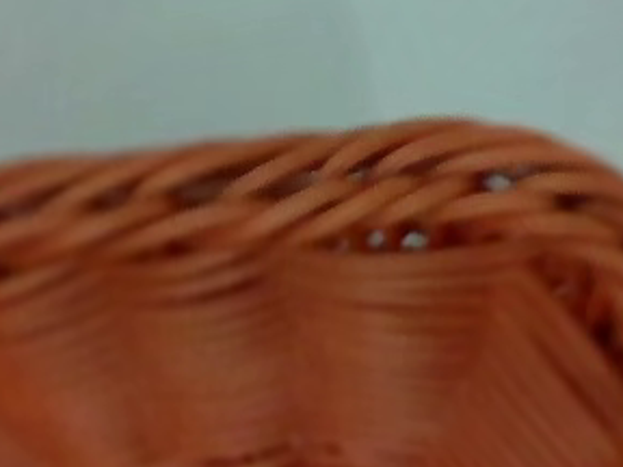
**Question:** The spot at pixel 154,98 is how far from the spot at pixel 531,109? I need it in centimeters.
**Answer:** ~9.2 cm.

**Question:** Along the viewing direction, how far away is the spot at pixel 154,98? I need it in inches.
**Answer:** ~12.3 in.

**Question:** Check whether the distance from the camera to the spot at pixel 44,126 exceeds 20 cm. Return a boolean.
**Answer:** True

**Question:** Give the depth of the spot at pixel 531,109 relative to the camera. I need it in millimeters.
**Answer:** ~323 mm.

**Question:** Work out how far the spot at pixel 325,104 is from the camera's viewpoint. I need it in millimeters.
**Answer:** ~316 mm.

